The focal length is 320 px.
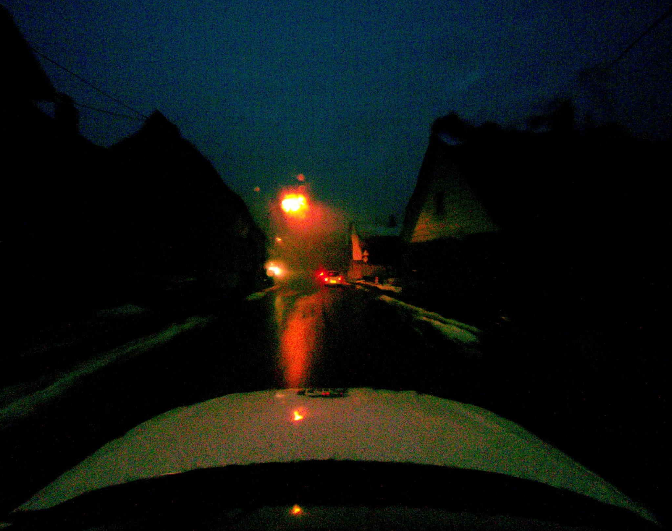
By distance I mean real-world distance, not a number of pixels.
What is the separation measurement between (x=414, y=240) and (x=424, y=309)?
15.6 ft

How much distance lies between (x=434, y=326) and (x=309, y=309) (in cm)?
508

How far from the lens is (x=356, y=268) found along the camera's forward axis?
1434 inches

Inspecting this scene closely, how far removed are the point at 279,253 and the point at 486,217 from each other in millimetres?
34919

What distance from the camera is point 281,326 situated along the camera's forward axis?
8.27m

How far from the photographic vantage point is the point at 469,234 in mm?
11566

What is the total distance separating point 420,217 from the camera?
49.3 feet

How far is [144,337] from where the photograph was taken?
6.19 m

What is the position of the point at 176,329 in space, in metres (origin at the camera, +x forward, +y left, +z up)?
(7.45, 3.85, -1.52)

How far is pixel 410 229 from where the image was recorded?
1611cm

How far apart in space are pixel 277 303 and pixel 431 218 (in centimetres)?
3225

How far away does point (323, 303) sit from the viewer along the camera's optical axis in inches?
555

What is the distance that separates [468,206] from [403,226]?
502 centimetres

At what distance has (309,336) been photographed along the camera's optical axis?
711 centimetres

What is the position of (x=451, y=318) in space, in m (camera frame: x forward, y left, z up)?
(9.46, -3.36, -1.51)

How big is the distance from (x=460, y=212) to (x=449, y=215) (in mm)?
747

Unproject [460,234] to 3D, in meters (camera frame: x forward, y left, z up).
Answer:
(11.97, -4.58, 1.13)

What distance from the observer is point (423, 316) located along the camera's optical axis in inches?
394
